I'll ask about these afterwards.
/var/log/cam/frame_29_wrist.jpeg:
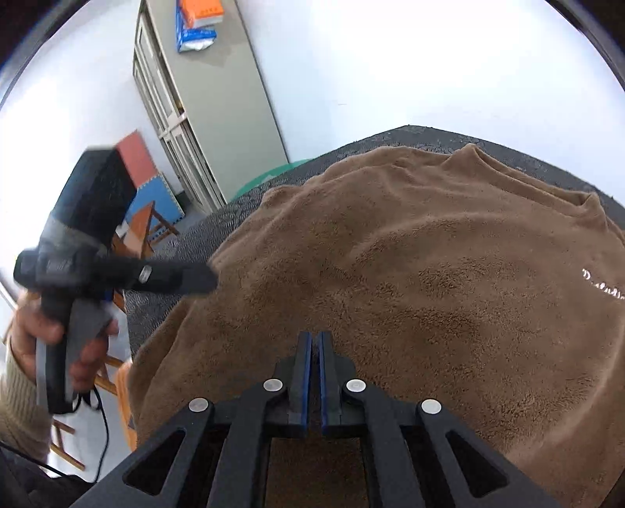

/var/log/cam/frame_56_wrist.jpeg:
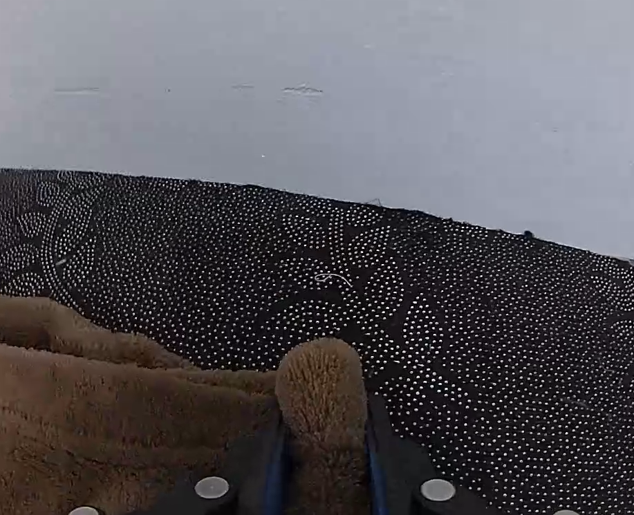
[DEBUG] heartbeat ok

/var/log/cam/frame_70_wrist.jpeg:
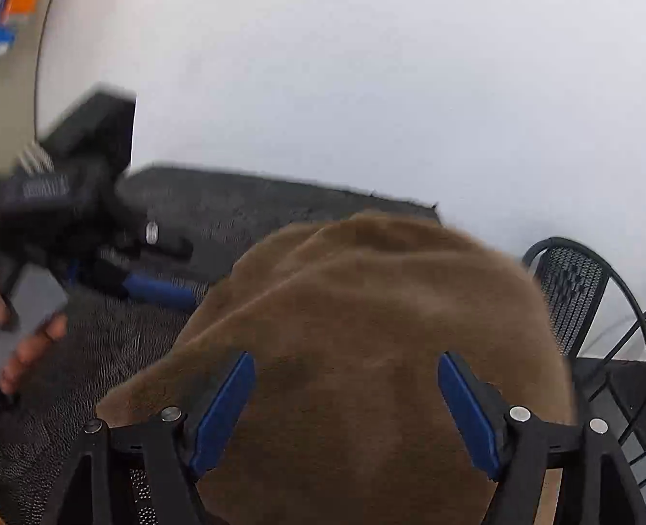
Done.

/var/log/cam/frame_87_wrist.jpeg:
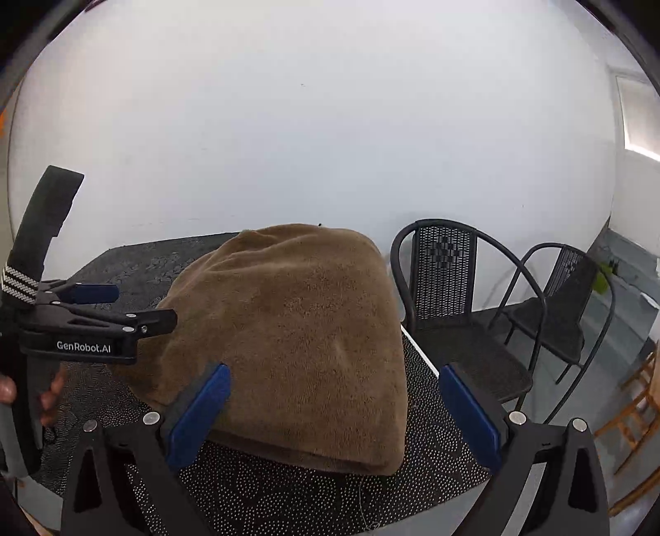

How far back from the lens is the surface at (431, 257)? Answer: 80.3 centimetres.
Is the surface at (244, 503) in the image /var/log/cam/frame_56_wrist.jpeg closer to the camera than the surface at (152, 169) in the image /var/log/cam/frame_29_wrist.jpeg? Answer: Yes.
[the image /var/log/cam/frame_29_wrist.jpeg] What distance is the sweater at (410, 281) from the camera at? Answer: 13.9 centimetres.
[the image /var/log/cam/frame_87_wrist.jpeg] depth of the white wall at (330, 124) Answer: 62.2 centimetres.
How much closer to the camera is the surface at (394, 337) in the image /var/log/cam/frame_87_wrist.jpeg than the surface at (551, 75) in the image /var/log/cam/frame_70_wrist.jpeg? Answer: 25.0 centimetres.
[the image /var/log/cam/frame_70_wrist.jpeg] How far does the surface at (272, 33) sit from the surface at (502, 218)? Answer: 70.9 centimetres.
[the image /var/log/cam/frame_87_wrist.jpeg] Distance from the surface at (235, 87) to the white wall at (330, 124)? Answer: 30.1 centimetres.
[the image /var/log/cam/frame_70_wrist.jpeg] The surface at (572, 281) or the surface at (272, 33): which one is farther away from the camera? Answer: The surface at (572, 281).
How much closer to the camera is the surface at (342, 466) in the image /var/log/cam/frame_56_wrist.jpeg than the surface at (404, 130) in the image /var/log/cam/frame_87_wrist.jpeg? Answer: 56.3 centimetres.
